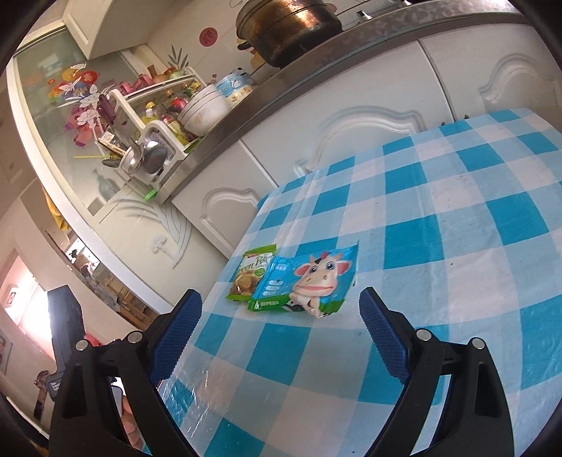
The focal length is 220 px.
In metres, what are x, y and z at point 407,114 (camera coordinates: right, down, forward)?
(0.214, -0.202, 0.284)

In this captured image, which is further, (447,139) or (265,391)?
(447,139)

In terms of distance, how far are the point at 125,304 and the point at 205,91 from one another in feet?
8.349

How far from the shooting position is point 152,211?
27.47 inches

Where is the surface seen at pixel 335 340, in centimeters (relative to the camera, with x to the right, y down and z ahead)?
(4.1, 8.4, 15.2)

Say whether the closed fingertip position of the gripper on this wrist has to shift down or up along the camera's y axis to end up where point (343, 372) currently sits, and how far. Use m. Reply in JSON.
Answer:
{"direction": "down", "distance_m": 0.063}

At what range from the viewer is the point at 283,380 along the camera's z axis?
14.8 centimetres

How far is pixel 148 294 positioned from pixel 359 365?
0.699 metres

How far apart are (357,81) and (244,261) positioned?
335 mm

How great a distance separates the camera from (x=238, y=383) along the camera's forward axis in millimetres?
167

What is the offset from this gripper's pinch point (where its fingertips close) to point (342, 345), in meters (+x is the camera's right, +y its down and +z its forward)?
(0.044, 0.049, 0.015)

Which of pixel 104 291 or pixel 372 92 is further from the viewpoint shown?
pixel 104 291

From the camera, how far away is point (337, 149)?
1.255 feet

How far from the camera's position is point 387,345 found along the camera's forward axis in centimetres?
7.5

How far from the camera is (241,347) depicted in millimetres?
202

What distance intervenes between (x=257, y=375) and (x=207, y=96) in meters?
0.539

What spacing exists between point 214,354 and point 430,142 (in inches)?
16.28

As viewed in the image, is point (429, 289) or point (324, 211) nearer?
point (429, 289)

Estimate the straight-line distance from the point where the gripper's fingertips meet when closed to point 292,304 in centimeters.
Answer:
6.6

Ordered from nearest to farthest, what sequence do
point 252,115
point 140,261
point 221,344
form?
point 221,344, point 252,115, point 140,261

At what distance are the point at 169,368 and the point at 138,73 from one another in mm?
1239

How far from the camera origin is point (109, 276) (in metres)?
1.784

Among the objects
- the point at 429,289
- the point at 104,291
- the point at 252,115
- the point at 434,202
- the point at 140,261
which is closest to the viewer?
the point at 429,289

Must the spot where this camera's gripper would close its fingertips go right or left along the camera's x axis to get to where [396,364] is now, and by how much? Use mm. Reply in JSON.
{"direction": "right", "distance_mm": 43}

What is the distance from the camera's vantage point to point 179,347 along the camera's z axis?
8.1cm

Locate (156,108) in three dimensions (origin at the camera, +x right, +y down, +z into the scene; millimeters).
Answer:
(-412, -407, 535)

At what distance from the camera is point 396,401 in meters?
0.089
